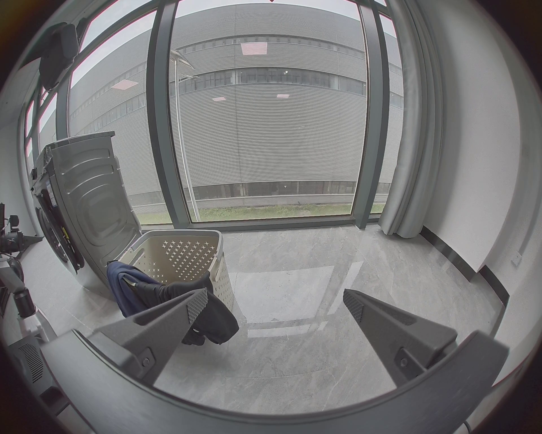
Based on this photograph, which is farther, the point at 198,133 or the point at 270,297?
the point at 198,133

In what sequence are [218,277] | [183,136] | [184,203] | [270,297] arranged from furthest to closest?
[184,203] → [183,136] → [270,297] → [218,277]

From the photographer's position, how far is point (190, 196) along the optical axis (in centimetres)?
107.0

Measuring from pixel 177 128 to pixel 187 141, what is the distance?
123 millimetres

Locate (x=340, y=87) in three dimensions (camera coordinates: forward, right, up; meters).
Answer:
(0.759, 0.480, 0.902)

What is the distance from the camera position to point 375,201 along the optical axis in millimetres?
1135

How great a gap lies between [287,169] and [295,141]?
0.205 m

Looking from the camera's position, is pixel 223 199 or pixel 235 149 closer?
pixel 235 149

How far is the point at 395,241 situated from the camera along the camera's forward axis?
0.955m

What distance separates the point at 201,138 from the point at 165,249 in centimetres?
75.4

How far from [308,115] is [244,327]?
1.246 meters

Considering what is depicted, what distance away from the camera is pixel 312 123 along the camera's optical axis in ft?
2.908

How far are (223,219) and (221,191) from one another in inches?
9.49

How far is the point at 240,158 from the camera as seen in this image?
3.194ft

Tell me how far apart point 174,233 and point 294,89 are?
3.533 ft

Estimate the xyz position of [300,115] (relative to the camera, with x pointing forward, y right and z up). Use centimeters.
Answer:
(85.7, 19.2, 68.0)

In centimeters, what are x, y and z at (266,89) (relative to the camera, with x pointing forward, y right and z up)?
(76.3, -3.1, 81.3)

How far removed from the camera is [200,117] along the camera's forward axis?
811mm

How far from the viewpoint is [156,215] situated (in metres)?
1.095

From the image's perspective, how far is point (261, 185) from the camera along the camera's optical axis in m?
1.077

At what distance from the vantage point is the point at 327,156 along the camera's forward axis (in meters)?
1.005

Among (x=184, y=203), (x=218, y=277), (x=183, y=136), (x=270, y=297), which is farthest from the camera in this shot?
(x=184, y=203)

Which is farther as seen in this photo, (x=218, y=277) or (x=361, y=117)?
(x=361, y=117)
